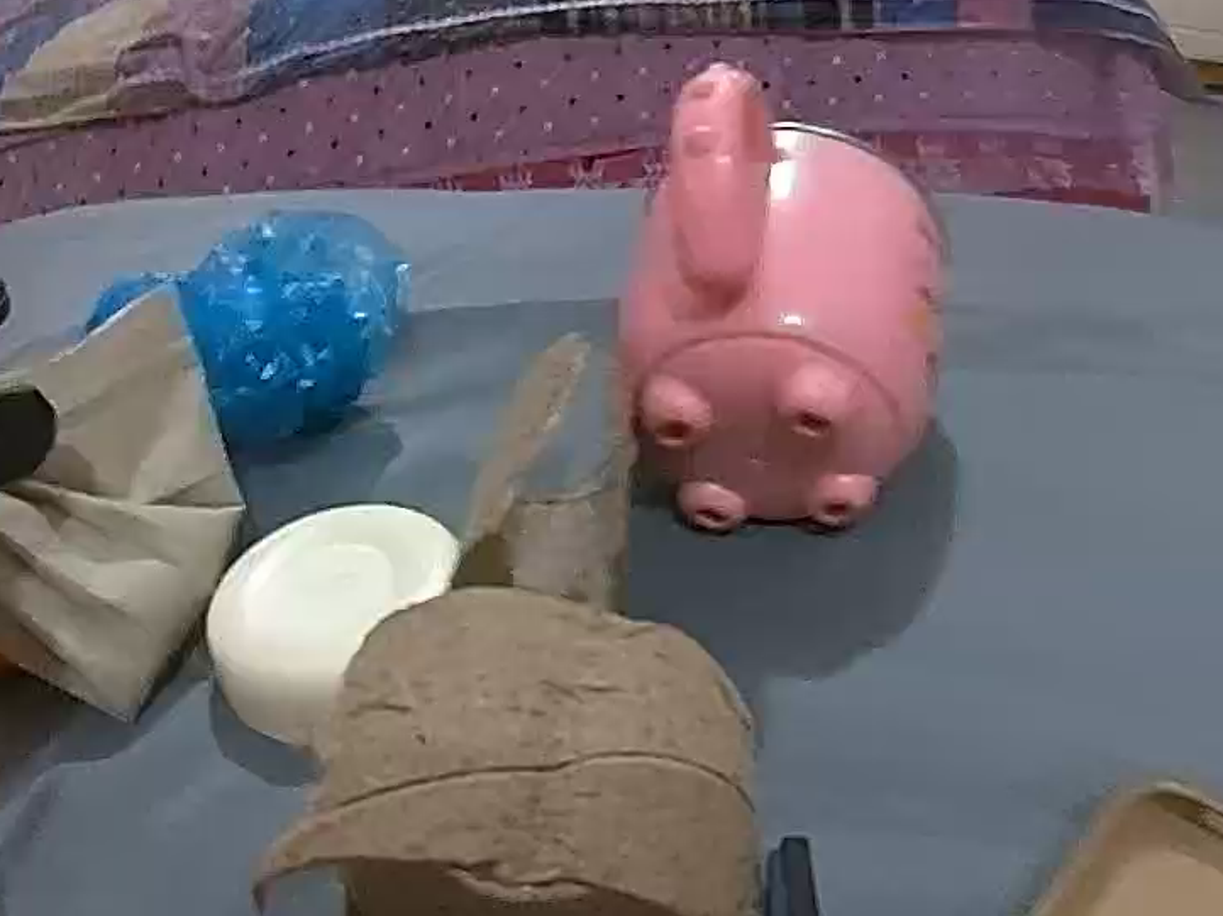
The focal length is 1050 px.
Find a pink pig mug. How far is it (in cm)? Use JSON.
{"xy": [788, 261], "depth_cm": 20.1}
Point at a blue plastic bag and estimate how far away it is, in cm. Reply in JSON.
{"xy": [298, 298], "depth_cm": 23.4}
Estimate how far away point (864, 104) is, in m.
1.023
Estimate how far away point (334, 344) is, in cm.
24.2
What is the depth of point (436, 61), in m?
0.923
